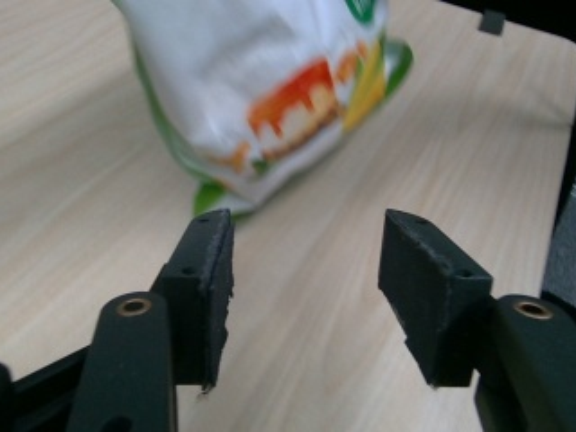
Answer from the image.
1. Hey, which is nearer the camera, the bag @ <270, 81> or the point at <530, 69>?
the bag @ <270, 81>
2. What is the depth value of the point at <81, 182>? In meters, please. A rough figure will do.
about 0.21 m
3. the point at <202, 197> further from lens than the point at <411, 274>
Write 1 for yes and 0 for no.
1
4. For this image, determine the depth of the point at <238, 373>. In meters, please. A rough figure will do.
about 0.16 m
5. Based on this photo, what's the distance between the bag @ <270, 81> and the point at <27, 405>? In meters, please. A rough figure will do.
about 0.14 m
